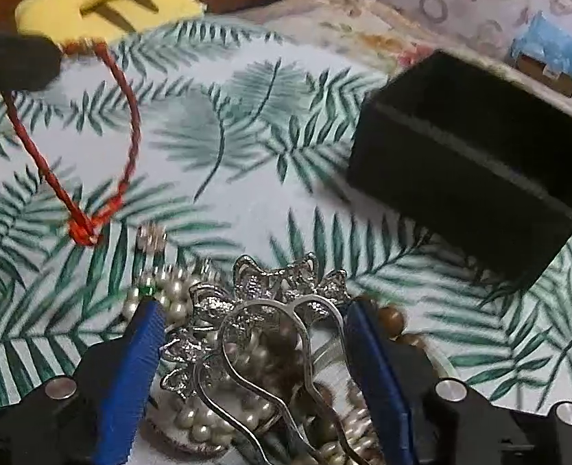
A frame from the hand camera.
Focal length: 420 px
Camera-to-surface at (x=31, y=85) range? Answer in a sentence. From where the picture was taken, the surface at (x=31, y=85) is about 10.9 centimeters away.
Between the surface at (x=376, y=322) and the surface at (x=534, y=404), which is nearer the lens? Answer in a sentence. Comparing how far the surface at (x=534, y=404) and the surface at (x=376, y=322) are from the camera, the nearer is the surface at (x=376, y=322).
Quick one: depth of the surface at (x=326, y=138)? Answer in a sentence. Looking through the camera, the surface at (x=326, y=138) is about 27.9 centimeters away.
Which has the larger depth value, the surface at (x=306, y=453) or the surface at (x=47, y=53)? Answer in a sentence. Checking the surface at (x=306, y=453) against the surface at (x=47, y=53), the farther from the camera turns out to be the surface at (x=306, y=453).
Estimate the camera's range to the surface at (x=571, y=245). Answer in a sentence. The surface at (x=571, y=245) sits 23.4 centimeters from the camera.
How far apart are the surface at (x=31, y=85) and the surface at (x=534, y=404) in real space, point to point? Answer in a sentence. distance from the surface at (x=31, y=85) to the surface at (x=534, y=404) is roughly 24.0 centimeters
